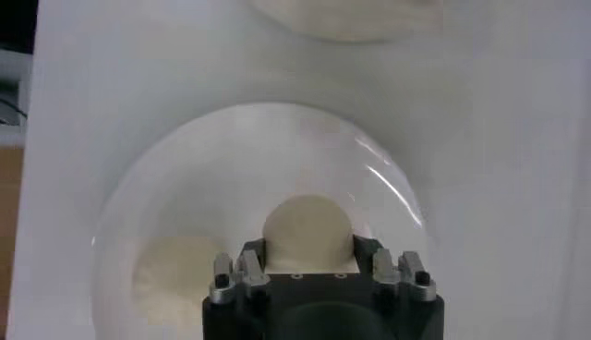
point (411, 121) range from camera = 13.2 in
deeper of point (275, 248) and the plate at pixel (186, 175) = The plate at pixel (186, 175)
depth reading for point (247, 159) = 11.5 in
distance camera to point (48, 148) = 10.7 in
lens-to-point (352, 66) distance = 12.6 in
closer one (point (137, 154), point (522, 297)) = Point (137, 154)
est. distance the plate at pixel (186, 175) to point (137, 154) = 2.0 in
